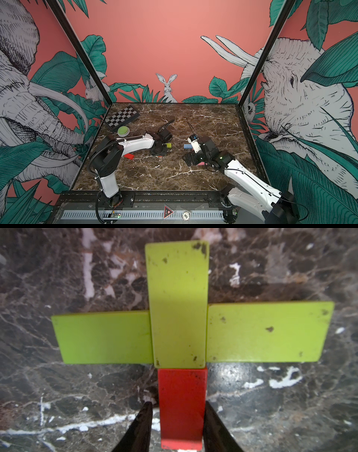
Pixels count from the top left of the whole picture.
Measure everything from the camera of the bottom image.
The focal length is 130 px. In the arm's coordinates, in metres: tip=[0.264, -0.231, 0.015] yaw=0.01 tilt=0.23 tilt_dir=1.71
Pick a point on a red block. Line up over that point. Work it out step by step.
Red block: at (182, 387)
Spot straight below the gripper: (176, 407)
Offset right in the picture ≈ 0.004 m
Offset up in the picture ≈ 0.027 m
Picture right, in the arm's axes = (cos(yaw), sin(yaw)) = (cos(0.01), sin(0.01)) = (1.000, 0.010)
Picture up, in the arm's axes = (-sin(yaw), cos(yaw)) = (-0.010, 1.000)
Move = offset right × picture right + offset up × picture up = 0.004 × (1.000, 0.010) + 0.027 × (-0.010, 1.000) = (0.004, 0.027) m
New position = tip + move = (0.264, -0.231) + (0.004, 0.027) = (0.268, -0.204) m
Distance to move = √(0.004² + 0.027²) = 0.027 m
Lined up before moving (within 0.02 m)? 0.027 ≥ 0.02, so no
